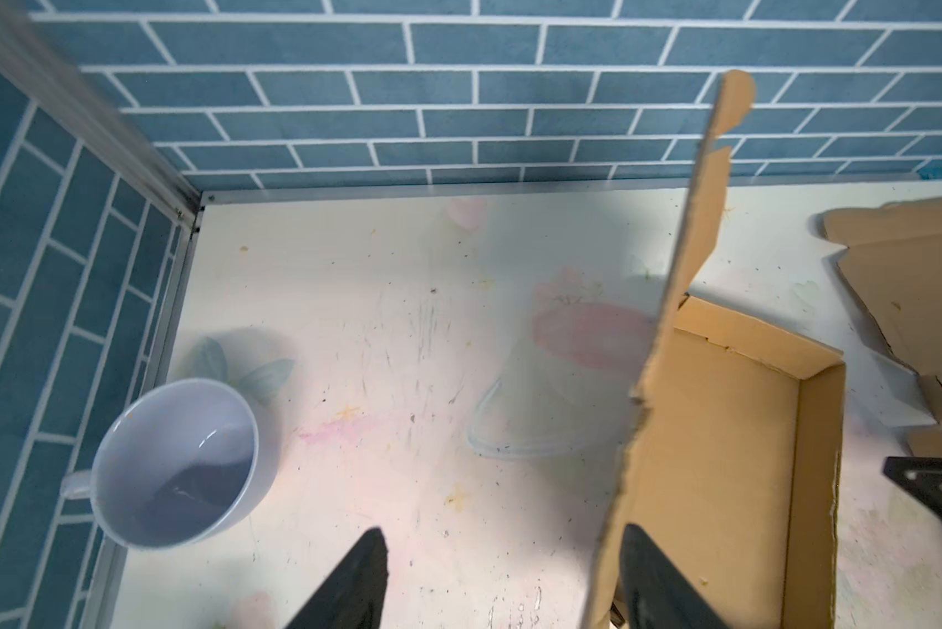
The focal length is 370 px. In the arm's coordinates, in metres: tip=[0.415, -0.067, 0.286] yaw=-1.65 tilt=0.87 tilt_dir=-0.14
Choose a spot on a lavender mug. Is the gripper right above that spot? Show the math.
Lavender mug: pixel (174, 464)
Where the gripper would land: (471, 511)
Offset right in the image ≈ -0.266 m
Offset up in the image ≈ 0.038 m
Image right, in the arm's axes = (cos(yaw), sin(yaw)) = (cos(-1.65), sin(-1.65)) = (-0.079, -0.997)
Image up, in the arm's axes = (-sin(yaw), cos(yaw)) = (0.997, -0.079)
Move = offset right * image right + offset up * image up = -0.266 * (-0.079, -0.997) + 0.038 * (0.997, -0.079) = (0.059, 0.262) m
Goal = tip + move = (0.415, -0.067) + (0.059, 0.262) = (0.474, 0.195) m
Length of the move = sqrt(0.059^2 + 0.262^2) = 0.269 m
Lined up (within 0.02 m)? 0.269 >= 0.02, so no
